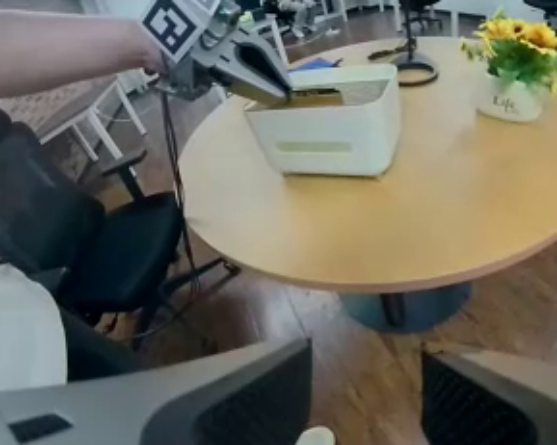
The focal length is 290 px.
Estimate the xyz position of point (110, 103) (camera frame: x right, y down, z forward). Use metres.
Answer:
(-2.643, -1.742, 4.211)

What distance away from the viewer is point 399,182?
38.6cm

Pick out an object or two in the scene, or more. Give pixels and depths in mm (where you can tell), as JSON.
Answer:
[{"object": "black chair", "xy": [66, 226]}, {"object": "box", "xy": [324, 130], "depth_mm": 367}]

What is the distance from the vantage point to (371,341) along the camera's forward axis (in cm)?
98.2

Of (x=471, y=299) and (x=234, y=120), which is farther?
(x=471, y=299)

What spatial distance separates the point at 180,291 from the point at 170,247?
0.542m

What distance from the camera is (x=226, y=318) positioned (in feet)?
4.260

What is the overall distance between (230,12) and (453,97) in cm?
44.7

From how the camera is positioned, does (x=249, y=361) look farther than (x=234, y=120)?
No

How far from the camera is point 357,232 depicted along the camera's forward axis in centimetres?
36.1

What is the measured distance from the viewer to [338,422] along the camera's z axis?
85.8 centimetres

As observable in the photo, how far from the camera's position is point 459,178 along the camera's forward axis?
1.143ft

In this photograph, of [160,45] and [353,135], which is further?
[353,135]

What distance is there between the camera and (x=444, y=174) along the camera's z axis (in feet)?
1.192

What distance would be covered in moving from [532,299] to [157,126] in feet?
12.611

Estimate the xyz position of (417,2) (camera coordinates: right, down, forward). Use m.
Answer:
(1.752, -3.109, 3.084)

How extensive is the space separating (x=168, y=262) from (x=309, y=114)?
0.825 m

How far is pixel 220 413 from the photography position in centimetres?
7.1
